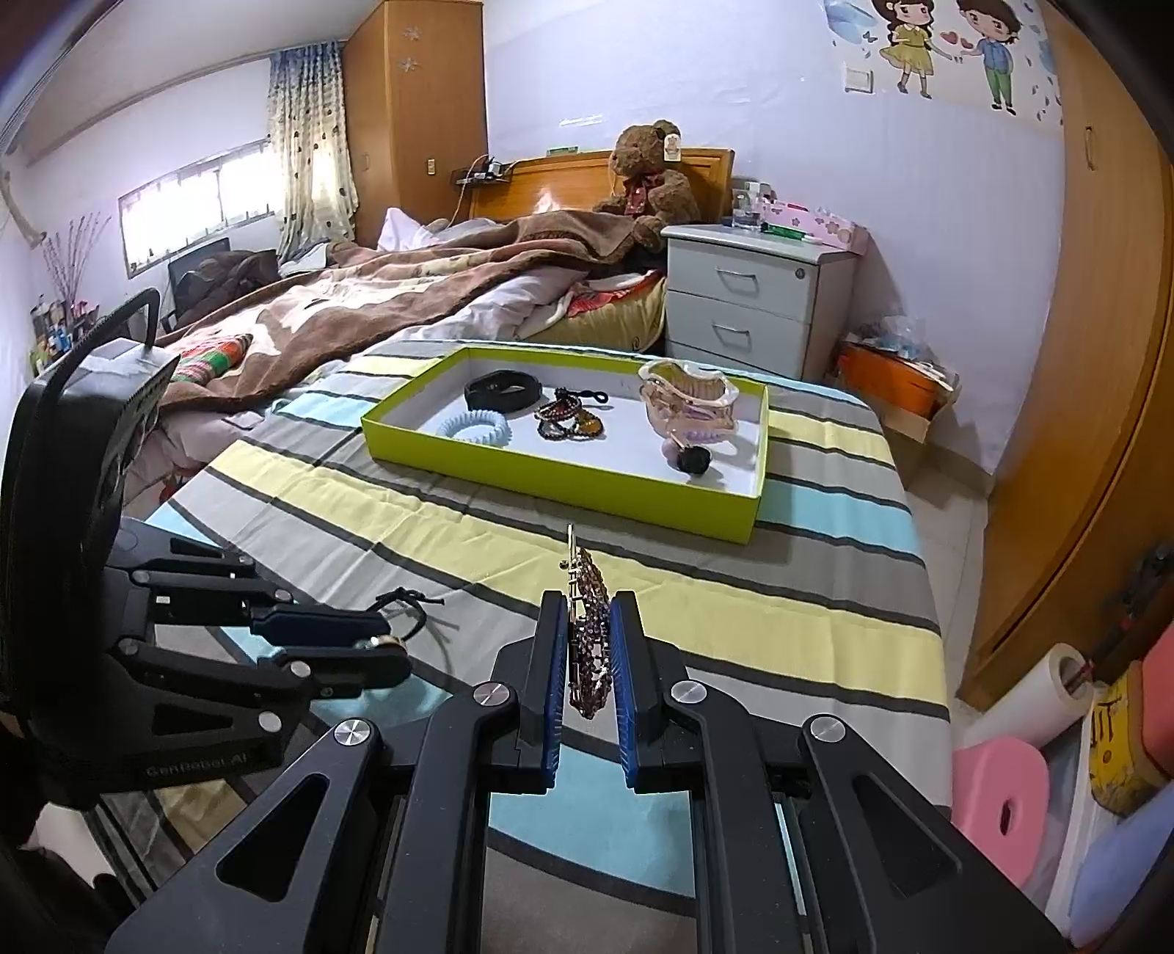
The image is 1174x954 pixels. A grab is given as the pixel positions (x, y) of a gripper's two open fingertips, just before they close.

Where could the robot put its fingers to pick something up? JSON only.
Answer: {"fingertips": [[644, 451], [725, 481]]}

